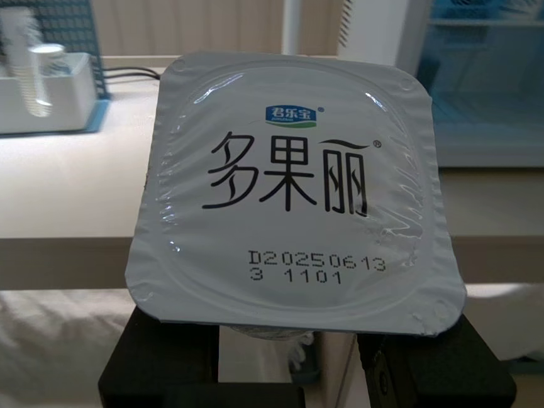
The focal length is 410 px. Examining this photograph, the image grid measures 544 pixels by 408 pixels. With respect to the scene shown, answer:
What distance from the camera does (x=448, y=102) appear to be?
0.751 metres

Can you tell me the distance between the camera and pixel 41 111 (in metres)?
0.695

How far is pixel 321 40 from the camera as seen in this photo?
1.068 meters

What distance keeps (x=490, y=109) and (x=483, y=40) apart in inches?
4.91

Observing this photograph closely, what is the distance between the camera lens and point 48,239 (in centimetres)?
49.1

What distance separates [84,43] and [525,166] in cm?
79.1

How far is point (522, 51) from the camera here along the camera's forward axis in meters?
0.769

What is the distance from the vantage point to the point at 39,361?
79.1 centimetres

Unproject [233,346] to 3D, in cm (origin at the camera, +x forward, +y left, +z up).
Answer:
(79.1, 7.6, -27.7)

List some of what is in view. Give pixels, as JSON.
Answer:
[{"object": "cup", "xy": [292, 192]}]

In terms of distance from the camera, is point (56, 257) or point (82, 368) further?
point (82, 368)

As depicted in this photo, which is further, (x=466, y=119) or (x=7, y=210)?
(x=466, y=119)

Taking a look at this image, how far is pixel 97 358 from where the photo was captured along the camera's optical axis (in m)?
0.788

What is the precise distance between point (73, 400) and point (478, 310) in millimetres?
823

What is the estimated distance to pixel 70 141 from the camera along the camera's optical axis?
69.5 cm

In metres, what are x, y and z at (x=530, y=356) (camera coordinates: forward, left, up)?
(0.923, -0.563, -0.335)

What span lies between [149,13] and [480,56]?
740mm

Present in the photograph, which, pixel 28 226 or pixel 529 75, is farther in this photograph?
pixel 529 75
